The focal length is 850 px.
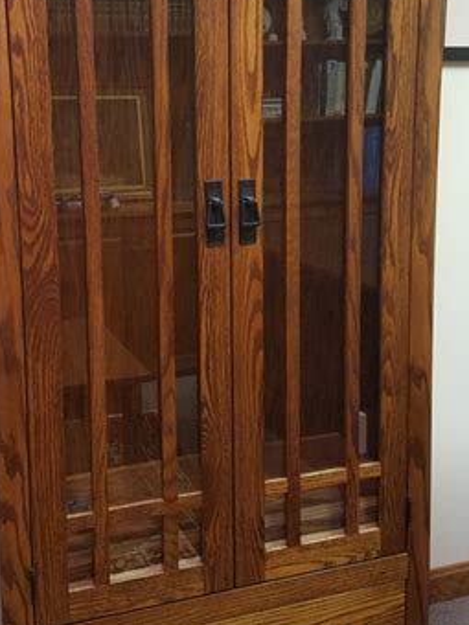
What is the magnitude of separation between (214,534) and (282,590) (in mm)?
202

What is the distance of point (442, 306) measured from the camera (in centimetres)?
220

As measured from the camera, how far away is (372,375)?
1744mm

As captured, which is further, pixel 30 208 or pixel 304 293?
pixel 304 293

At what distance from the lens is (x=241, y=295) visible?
1.58 metres

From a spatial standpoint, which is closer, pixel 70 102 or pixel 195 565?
pixel 70 102

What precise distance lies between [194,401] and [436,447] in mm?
926

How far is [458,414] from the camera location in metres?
2.30

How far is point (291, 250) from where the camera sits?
1.61 meters

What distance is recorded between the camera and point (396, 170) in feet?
5.32

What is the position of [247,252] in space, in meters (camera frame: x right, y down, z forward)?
(0.02, -0.11, 1.56)

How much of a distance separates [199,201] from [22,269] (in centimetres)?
33

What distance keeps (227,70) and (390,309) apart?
577mm

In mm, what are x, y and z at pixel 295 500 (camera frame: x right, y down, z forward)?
(119, 367, 1721)

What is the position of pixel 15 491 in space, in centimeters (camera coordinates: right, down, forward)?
(-38, 31, 151)

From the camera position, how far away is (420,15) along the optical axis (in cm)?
156

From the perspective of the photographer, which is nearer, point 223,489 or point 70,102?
point 70,102

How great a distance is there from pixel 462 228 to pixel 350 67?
75cm

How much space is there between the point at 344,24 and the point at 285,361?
2.13ft

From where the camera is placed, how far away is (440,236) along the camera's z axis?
2.15m

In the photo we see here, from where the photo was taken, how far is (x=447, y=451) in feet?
7.59
